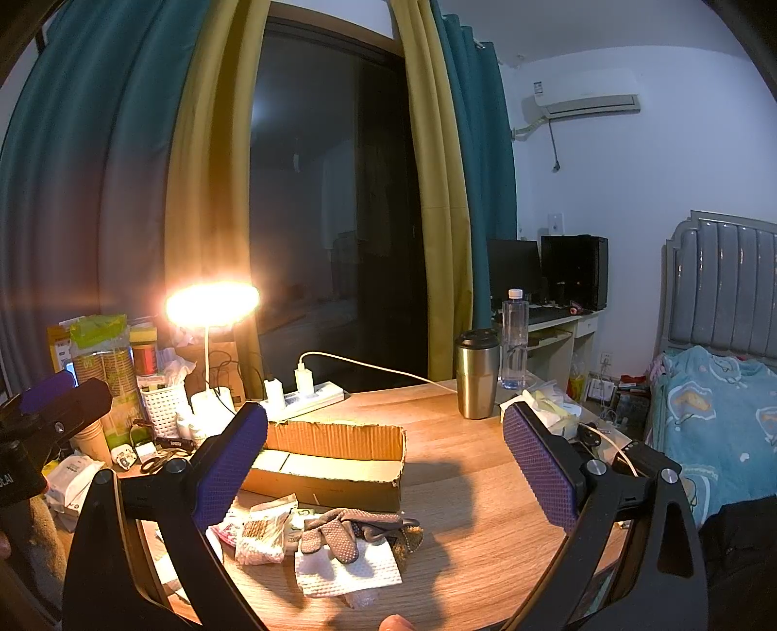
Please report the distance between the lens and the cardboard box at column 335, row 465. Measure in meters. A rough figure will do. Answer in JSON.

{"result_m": 0.43}

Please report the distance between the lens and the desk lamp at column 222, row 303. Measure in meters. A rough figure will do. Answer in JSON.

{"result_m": 0.43}

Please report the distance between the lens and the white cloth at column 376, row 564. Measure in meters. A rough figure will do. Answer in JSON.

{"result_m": 0.22}

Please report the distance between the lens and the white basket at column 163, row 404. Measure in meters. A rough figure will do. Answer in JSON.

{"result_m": 0.45}

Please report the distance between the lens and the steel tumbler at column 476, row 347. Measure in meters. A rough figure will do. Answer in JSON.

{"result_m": 0.51}

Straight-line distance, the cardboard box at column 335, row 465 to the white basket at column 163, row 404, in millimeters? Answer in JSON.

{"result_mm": 359}

